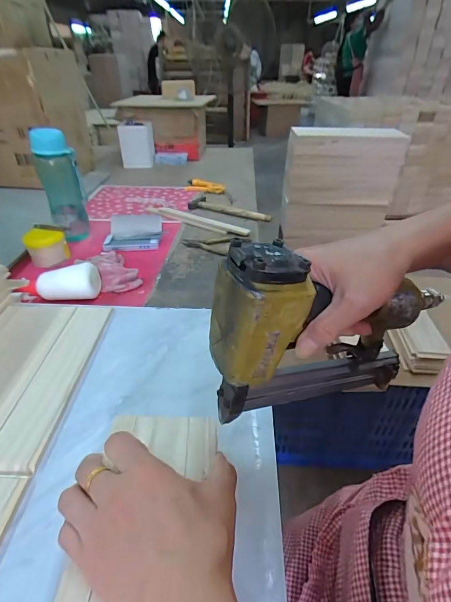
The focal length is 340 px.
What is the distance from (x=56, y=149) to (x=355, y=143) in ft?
2.293

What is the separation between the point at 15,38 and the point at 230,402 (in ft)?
4.732

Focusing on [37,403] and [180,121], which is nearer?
[37,403]

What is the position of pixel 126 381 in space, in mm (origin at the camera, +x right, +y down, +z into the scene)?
(-132, 106, 451)

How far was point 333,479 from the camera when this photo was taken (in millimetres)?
970

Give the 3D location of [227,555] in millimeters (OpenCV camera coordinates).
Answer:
(1, 156, 209)

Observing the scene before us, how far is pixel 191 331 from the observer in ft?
1.738

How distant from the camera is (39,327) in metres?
0.527

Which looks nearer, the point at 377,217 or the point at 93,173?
the point at 377,217

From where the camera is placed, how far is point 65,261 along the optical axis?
28.96 inches

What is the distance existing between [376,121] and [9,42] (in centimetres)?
175.6

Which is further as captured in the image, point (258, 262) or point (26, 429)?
point (26, 429)

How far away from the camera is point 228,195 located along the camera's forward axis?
3.493 ft

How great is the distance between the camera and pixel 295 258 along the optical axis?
23.7cm

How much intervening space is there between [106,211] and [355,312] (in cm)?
87.7

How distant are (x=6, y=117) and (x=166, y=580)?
3.767 ft

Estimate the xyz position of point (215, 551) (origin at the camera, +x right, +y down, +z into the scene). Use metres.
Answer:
(-0.006, 0.153, 0.208)

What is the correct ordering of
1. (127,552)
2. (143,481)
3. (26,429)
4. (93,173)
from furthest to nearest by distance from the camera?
(93,173) → (26,429) → (143,481) → (127,552)

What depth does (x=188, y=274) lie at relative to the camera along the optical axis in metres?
0.686

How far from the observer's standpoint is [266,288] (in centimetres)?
22.3

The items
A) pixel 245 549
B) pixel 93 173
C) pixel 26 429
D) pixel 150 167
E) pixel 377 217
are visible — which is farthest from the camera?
pixel 150 167

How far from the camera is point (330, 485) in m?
0.944

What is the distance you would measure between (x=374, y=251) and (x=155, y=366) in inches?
12.93
